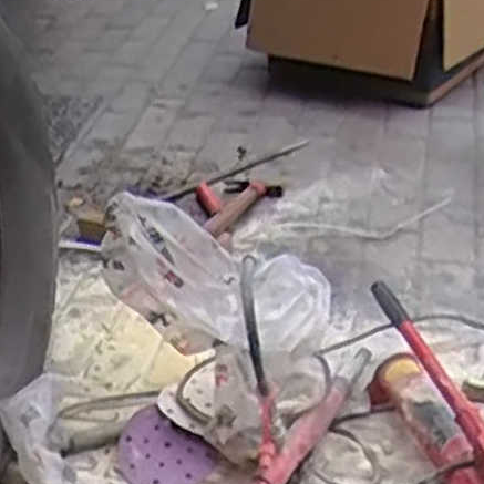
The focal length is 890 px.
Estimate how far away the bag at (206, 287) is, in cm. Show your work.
Opposite edges: (101, 242), (323, 338)
Physical size ≈ 31.8 cm
Size in pixels = √((323 − 101)² + (338 − 242)²) = 242 px
Depth = focal length × physical size ÷ size in pixels = 890 × 31.8 ÷ 242 = 117.0 cm
